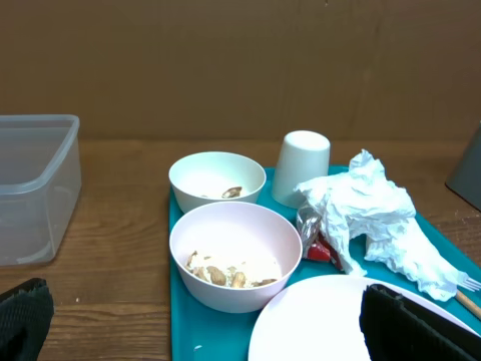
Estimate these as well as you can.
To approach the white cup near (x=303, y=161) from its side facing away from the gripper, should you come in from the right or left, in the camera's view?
Right.
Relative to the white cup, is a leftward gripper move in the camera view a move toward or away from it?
Away from.
